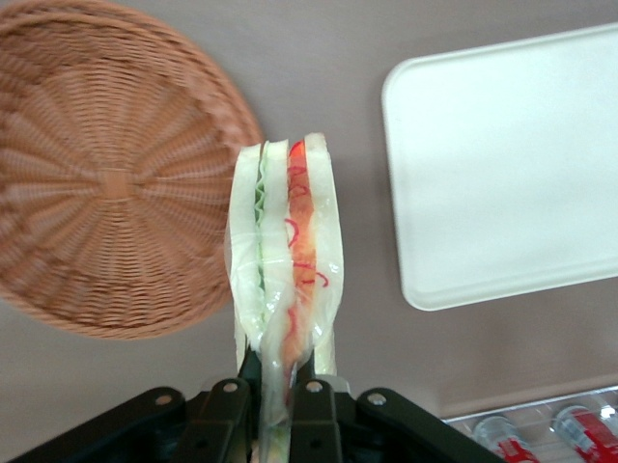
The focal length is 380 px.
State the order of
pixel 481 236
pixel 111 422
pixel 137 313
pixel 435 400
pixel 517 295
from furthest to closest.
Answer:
pixel 435 400, pixel 517 295, pixel 481 236, pixel 137 313, pixel 111 422

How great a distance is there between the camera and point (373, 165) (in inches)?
15.17

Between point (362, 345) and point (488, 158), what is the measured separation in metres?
0.253

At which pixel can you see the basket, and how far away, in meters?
(107, 184), 0.361 meters

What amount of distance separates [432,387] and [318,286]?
39.7cm

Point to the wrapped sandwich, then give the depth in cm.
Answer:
(287, 261), 15.5 cm

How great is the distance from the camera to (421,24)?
0.348m

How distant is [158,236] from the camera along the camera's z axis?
37.9 cm

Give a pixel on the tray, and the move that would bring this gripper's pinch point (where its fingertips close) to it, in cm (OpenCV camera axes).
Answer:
(512, 164), offset (22.3, -12.8, 22.9)

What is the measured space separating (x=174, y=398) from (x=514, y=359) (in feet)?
1.565

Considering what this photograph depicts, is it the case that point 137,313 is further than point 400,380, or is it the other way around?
point 400,380

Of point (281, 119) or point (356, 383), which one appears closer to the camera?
point (281, 119)

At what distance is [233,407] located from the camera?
0.348ft

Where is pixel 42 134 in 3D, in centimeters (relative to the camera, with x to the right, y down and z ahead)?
(-25.0, -9.5, 34.4)

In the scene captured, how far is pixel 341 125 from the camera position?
0.371m

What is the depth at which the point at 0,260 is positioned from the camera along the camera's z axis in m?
0.349

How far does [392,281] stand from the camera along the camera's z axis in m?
0.426

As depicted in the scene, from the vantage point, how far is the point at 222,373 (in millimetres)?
449

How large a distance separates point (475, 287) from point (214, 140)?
12.94 inches

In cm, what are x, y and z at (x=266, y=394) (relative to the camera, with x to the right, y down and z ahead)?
(-1.6, 5.5, 12.9)
